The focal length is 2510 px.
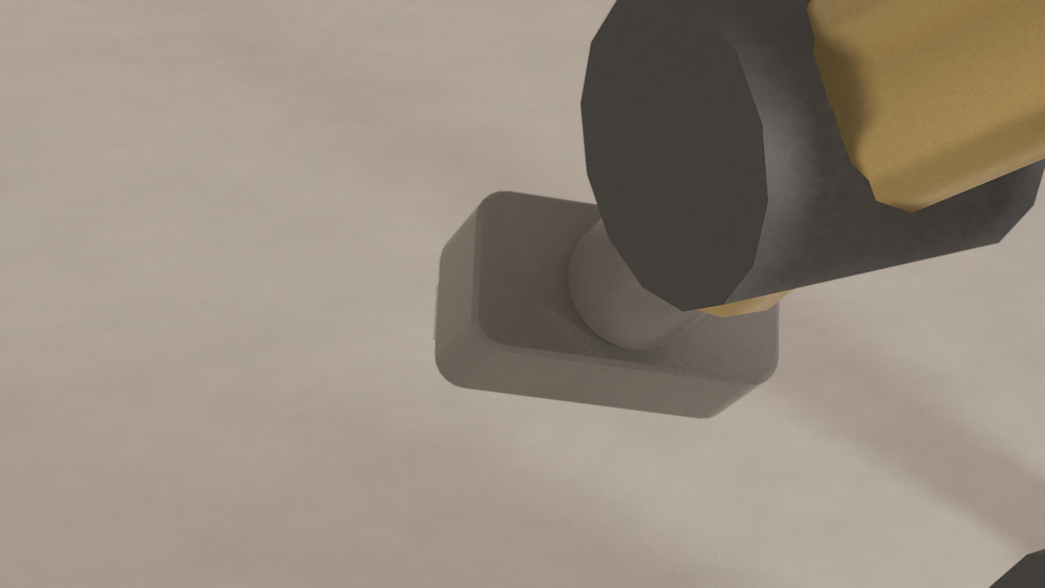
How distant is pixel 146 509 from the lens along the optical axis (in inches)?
43.43

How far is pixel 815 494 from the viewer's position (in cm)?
112.7

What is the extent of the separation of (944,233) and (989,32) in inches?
3.63

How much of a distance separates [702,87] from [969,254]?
0.81 metres

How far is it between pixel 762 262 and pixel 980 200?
0.07m

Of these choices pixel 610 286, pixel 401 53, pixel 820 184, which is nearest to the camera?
pixel 820 184

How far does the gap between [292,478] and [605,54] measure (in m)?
0.50

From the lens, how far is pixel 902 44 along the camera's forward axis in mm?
605

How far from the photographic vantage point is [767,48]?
62.2 centimetres

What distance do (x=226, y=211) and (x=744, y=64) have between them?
86.8cm

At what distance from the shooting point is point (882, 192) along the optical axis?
25.02 inches

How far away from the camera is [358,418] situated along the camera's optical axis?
119.4cm

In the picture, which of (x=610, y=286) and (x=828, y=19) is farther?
(x=610, y=286)

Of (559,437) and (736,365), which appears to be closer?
(736,365)

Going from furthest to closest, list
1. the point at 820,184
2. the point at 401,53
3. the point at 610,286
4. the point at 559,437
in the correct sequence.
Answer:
the point at 401,53, the point at 559,437, the point at 610,286, the point at 820,184

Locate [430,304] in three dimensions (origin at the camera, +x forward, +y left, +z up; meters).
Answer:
(1.329, 0.049, -0.005)

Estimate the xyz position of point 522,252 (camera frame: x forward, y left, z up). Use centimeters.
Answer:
(79.7, 0.0, 1.3)

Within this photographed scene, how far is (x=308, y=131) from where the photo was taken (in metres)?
1.59

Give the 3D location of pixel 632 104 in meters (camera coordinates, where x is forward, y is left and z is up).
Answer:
(0.663, -0.029, 0.050)

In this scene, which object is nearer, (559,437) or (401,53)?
(559,437)

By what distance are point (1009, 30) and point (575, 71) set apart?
1.15 meters

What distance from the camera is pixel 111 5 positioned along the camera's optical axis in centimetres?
186.3

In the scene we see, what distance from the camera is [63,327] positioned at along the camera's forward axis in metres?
1.29
